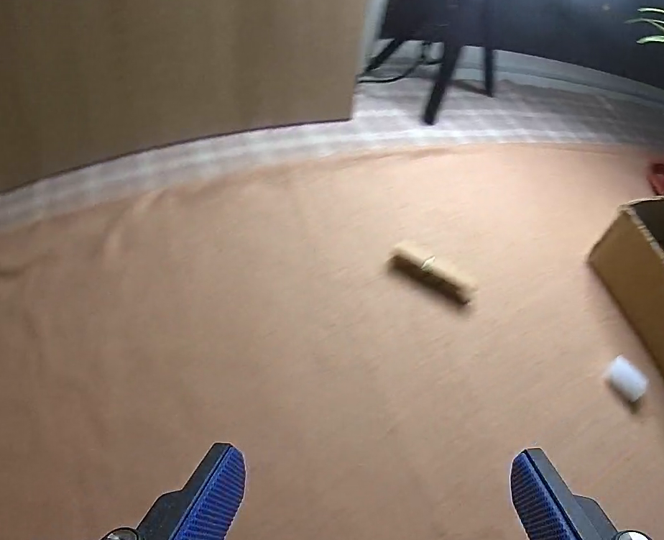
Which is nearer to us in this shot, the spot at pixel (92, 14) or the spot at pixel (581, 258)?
the spot at pixel (92, 14)
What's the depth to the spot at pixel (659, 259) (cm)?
25.5 cm
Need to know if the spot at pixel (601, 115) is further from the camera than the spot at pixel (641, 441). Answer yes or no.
yes
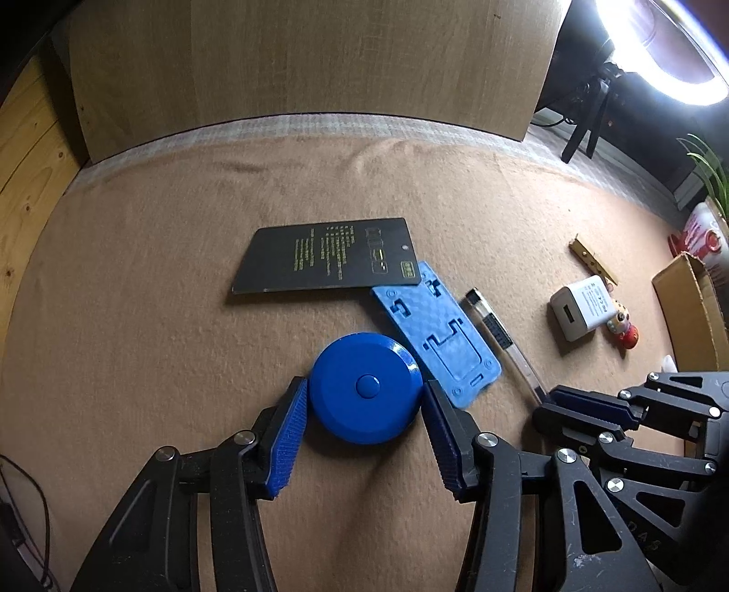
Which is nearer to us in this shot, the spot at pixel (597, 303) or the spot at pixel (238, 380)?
the spot at pixel (238, 380)
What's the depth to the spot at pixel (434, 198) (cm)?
18.8 cm
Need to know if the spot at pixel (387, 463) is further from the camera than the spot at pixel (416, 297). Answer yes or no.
no
